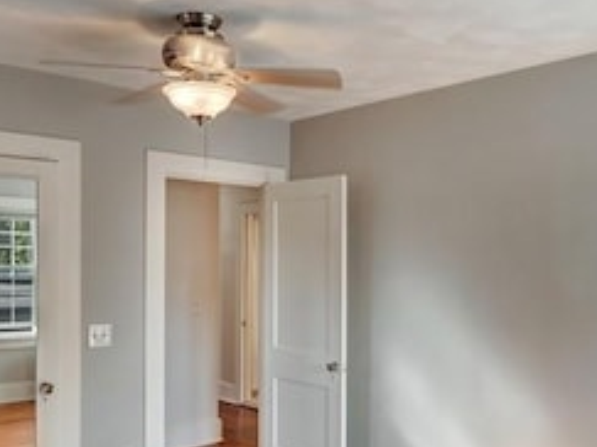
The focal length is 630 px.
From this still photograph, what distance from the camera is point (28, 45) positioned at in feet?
9.98

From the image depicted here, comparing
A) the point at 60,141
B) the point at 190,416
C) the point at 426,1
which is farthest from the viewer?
the point at 190,416

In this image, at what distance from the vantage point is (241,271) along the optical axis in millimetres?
6407

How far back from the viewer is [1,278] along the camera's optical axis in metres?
3.44

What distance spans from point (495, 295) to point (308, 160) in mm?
1723

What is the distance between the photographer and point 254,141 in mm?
4343

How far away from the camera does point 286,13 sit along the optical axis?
2.53 metres

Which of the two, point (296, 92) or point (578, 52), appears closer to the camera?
point (578, 52)

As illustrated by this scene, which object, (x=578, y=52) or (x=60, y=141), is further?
(x=60, y=141)

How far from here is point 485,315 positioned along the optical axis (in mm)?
3295

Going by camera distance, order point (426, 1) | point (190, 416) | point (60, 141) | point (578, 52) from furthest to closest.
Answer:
point (190, 416), point (60, 141), point (578, 52), point (426, 1)

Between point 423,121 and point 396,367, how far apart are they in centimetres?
149

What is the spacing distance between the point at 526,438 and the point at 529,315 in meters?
0.63

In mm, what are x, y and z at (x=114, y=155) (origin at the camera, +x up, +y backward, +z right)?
(357, -3718, -996)

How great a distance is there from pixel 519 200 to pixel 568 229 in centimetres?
32

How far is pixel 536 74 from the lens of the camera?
3132 mm

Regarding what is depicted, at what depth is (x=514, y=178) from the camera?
3201 millimetres

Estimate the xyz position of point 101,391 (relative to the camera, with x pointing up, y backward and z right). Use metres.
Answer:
(-0.95, -3.61, -1.07)

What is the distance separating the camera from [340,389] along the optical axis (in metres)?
3.74

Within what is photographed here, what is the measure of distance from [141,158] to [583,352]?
264cm

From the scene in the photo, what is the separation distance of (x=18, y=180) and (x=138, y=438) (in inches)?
61.6

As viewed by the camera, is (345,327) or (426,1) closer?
(426,1)

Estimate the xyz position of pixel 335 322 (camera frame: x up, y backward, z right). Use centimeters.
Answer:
(-62, -381, 25)
